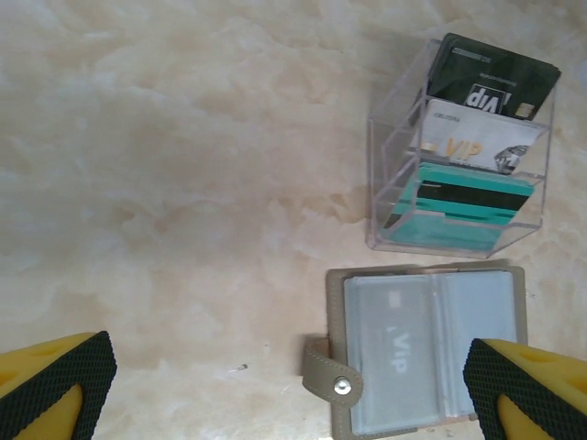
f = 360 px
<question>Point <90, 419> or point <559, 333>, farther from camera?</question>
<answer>Point <559, 333>.</answer>
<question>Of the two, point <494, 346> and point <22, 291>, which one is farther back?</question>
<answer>Point <22, 291>.</answer>
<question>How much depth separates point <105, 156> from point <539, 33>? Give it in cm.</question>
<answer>13.4 cm.</answer>
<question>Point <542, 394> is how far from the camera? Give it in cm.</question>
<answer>6.8 cm.</answer>
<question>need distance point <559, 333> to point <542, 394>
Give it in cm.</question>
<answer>28.2 cm.</answer>
